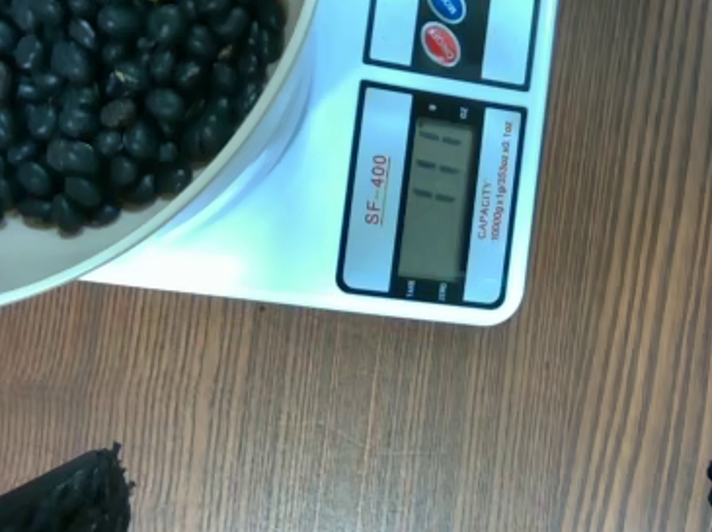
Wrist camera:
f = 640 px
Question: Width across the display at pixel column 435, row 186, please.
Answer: 2.0 cm.

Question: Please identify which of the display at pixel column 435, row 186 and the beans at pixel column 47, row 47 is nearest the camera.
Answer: The beans.

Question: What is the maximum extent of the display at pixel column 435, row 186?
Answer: 5.2 cm.

